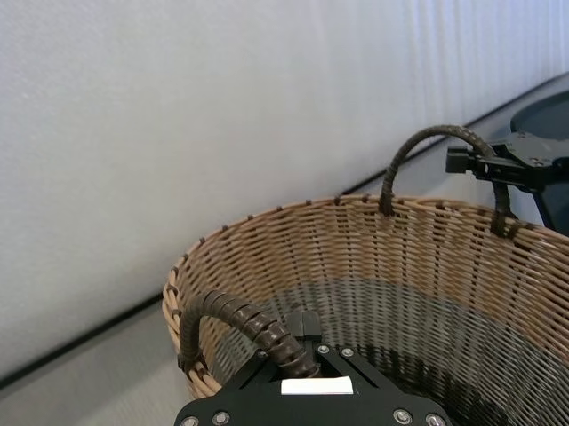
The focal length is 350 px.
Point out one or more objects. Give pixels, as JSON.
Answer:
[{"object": "wrapped brown handle", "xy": [244, 322]}]

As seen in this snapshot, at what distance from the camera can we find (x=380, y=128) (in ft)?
2.447

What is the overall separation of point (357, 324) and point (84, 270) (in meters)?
0.355

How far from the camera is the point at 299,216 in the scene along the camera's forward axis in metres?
0.451

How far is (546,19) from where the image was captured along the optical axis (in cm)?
116.3

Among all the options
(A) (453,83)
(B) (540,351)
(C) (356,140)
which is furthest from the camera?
(A) (453,83)

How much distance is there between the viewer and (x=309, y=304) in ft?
1.506

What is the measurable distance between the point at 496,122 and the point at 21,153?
4.168 ft

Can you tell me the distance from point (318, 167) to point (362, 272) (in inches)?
10.54

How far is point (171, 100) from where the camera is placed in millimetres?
470

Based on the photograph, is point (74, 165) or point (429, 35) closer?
point (74, 165)

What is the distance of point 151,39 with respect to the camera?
0.442m

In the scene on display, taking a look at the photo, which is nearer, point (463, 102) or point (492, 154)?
point (492, 154)

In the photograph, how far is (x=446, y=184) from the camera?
1.006 m

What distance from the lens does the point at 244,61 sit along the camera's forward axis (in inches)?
20.69

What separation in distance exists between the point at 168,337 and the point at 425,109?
0.754m

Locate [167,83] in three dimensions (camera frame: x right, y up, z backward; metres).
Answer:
(-0.151, 0.177, -0.463)

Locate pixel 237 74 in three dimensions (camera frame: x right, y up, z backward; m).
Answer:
(-0.064, 0.213, -0.523)
